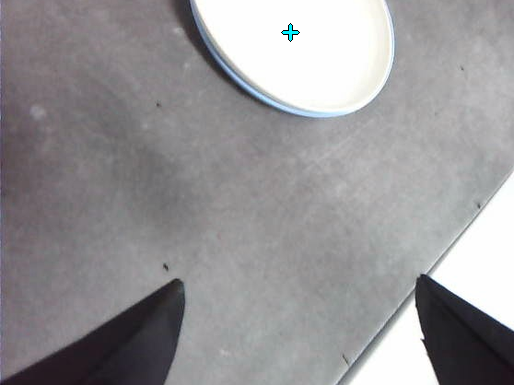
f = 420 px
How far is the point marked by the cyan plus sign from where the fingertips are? 32.0 cm
